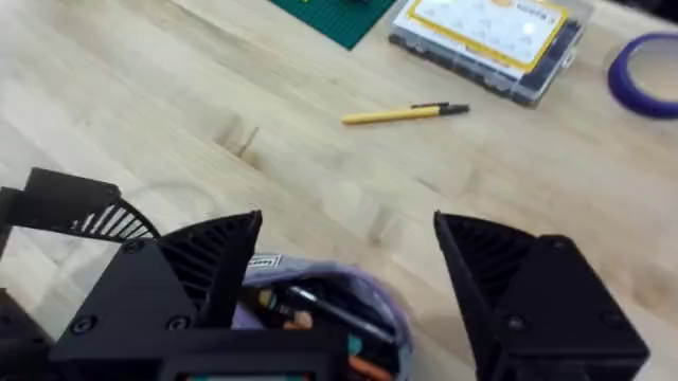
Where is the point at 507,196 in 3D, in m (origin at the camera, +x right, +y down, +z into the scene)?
(0.174, 0.012, 0.411)

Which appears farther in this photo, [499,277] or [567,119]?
[567,119]

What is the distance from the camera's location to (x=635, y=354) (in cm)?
9.8

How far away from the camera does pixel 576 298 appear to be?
0.373ft

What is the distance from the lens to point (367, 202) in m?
0.433

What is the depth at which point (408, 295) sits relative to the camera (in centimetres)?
39.5

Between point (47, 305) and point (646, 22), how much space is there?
2.539ft

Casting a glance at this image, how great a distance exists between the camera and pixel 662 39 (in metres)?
0.416

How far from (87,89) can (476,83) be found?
1.724 ft

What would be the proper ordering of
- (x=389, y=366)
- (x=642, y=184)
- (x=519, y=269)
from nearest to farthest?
(x=519, y=269)
(x=389, y=366)
(x=642, y=184)

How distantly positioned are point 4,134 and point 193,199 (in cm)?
31.5

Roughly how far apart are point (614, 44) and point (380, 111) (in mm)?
280

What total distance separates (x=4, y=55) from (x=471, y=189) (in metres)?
0.706

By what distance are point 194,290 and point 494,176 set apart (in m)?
0.366

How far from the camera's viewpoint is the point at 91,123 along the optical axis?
52.5 centimetres

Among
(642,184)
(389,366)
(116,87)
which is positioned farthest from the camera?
(116,87)

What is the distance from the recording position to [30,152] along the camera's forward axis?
0.526 metres

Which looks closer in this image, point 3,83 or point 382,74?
point 382,74

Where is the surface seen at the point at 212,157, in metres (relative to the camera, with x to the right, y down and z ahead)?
(-0.163, -0.034, 0.481)

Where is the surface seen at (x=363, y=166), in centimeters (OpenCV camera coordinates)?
(2.3, -2.1, 44.6)

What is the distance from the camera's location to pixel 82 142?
1.698ft

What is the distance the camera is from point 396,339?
0.351m

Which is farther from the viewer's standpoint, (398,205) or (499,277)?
(398,205)
